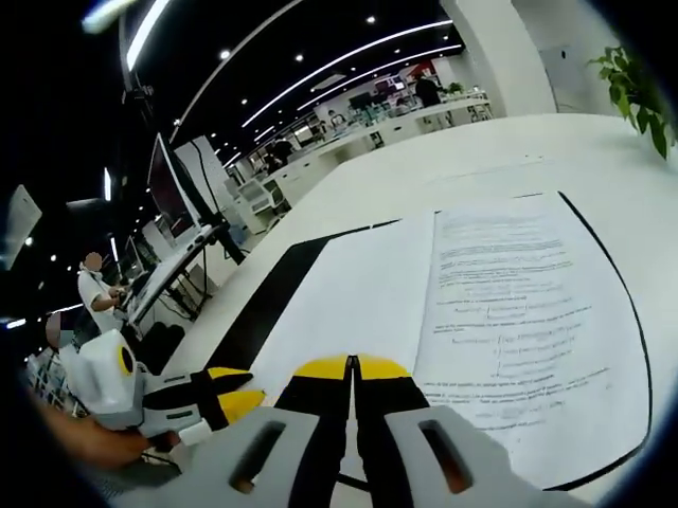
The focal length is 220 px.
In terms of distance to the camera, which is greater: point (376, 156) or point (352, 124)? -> I think point (352, 124).
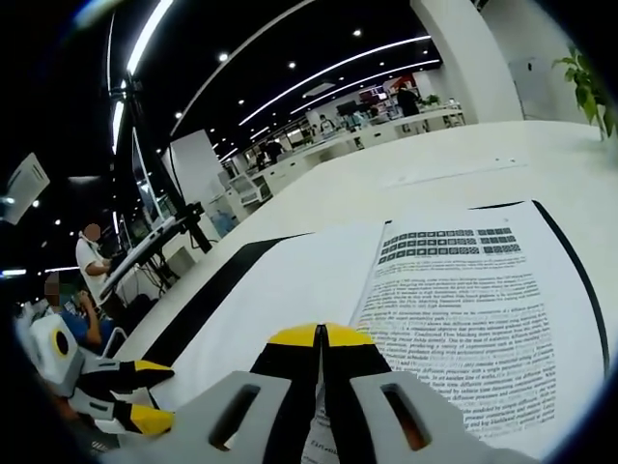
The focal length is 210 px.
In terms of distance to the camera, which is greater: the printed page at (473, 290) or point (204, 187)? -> I think point (204, 187).
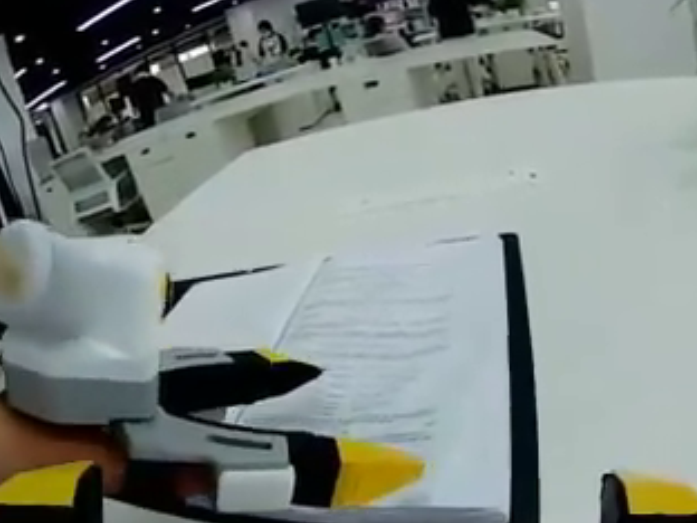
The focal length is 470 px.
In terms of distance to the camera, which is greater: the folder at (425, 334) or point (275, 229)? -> I think point (275, 229).
